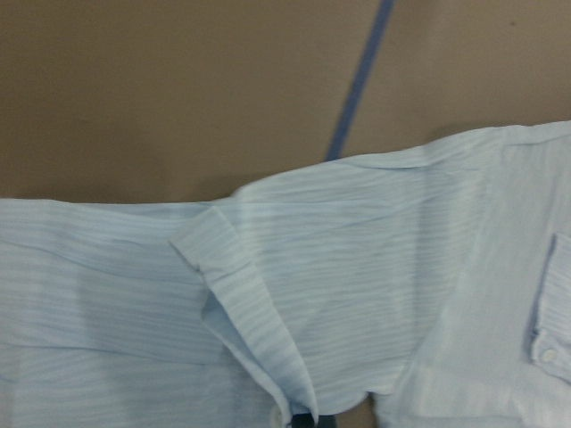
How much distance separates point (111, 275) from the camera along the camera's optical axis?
215 millimetres

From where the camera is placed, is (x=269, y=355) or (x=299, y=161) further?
(x=299, y=161)

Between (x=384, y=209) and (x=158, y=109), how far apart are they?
0.160 m

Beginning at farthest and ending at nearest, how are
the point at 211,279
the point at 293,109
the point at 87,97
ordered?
the point at 293,109 > the point at 87,97 > the point at 211,279

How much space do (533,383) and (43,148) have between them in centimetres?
40.4

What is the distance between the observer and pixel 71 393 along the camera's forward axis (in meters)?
0.208

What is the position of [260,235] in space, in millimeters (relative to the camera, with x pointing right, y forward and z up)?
(-15, 248, -12)

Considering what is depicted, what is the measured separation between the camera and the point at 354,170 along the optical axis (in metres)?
0.275

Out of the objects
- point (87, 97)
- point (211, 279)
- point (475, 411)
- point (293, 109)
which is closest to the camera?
point (211, 279)

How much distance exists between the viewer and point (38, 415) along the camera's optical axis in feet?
0.662

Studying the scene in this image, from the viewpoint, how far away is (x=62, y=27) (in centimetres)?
20.6

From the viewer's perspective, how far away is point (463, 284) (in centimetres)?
31.9

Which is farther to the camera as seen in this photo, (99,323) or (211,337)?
(211,337)

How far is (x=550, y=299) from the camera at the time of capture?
36.2cm

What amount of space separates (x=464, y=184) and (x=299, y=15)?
0.569 feet

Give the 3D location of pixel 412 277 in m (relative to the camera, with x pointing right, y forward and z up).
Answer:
(0.091, 0.299, -0.044)

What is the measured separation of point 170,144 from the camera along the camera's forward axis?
0.228 metres

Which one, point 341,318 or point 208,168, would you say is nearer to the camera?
point 208,168

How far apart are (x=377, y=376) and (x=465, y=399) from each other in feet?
0.285

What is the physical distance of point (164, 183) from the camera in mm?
227

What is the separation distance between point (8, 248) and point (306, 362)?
178mm

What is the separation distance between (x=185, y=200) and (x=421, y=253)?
6.84 inches

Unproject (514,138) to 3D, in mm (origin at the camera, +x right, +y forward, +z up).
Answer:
(188, 341, 64)
